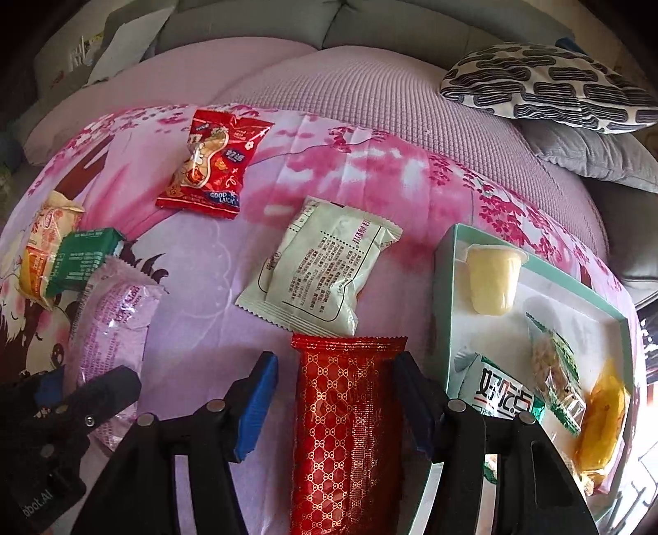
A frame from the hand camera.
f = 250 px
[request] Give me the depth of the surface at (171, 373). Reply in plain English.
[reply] The z-distance from the camera to the surface at (171, 373) is 11.0 cm.
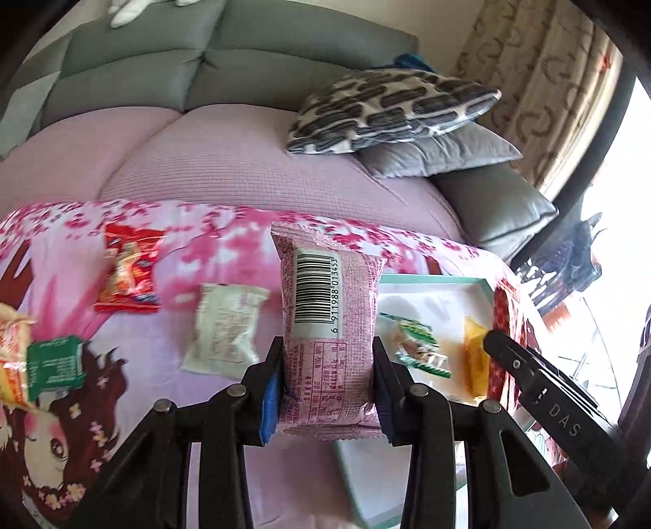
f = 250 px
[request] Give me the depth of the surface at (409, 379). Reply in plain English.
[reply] The z-distance from the camera to the surface at (409, 379) is 8.5 cm.
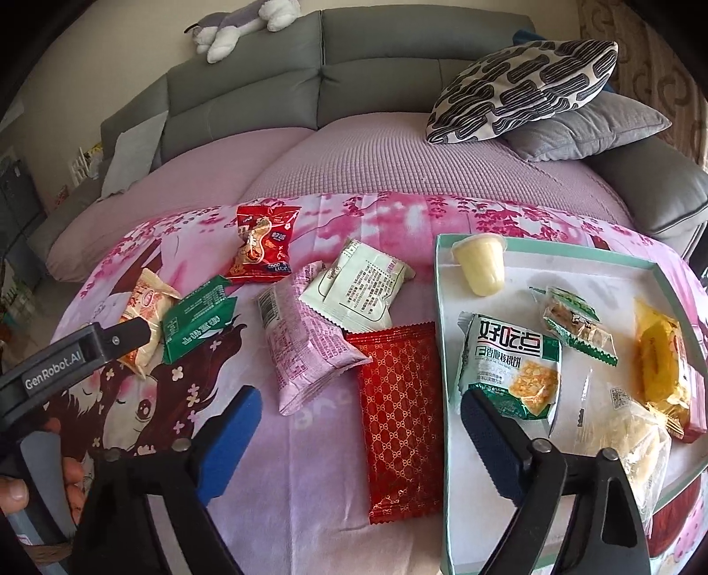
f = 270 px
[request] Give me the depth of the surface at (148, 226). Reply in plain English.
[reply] The z-distance from the camera to the surface at (148, 226) is 37.1 cm.
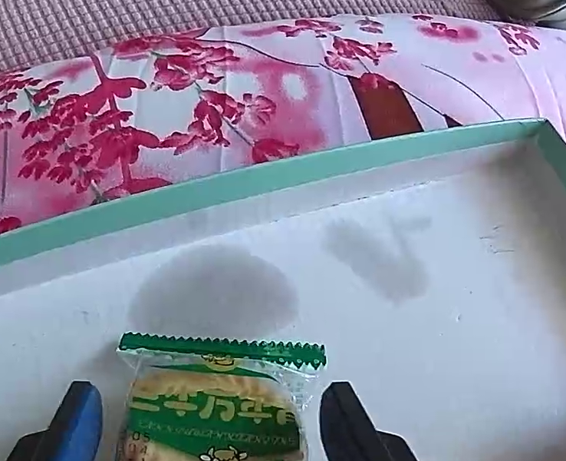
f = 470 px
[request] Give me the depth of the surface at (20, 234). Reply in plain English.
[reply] The z-distance from the camera to the surface at (20, 234) is 13.3 cm.
